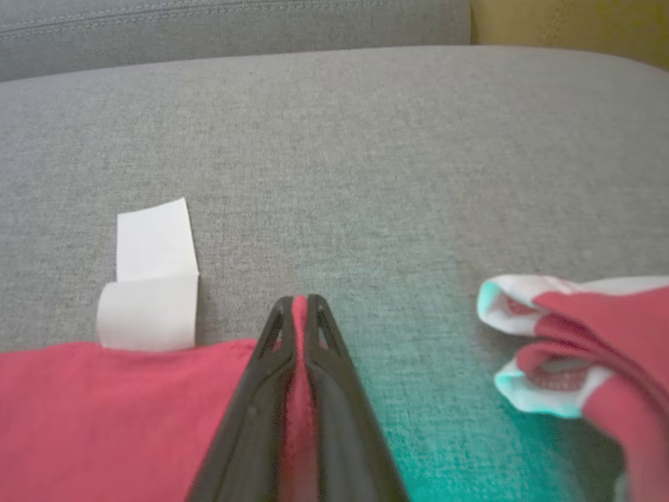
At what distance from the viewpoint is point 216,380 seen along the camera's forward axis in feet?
0.283

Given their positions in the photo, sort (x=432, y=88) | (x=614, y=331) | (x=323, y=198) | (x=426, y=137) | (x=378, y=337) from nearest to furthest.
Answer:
(x=614, y=331), (x=378, y=337), (x=323, y=198), (x=426, y=137), (x=432, y=88)

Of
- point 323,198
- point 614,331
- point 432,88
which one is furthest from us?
point 432,88

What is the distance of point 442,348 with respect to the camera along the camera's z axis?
0.337ft

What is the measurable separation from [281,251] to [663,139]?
0.188 meters

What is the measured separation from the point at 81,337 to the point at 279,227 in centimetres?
7.1

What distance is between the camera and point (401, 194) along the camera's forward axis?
133 mm

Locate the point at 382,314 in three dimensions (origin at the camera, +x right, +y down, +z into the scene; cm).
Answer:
(1.5, 2.0, 10.6)

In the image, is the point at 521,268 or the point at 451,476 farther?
the point at 521,268

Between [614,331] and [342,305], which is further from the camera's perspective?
[342,305]

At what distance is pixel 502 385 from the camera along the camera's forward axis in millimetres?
90

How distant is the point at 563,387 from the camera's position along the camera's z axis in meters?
0.079

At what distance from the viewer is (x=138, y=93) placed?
0.163m

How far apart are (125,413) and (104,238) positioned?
2.45 inches

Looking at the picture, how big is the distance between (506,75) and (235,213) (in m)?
0.158

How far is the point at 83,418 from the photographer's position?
0.253ft

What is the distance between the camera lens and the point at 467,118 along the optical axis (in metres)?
0.163

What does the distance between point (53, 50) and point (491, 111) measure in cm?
33.1

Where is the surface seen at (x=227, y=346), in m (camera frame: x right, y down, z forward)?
(-0.030, 0.027, 0.094)

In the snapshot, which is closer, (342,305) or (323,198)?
(342,305)

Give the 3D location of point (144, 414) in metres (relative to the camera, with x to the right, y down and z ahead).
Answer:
(-0.048, 0.042, 0.079)

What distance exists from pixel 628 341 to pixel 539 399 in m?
0.025

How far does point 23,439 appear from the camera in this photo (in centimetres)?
7.3
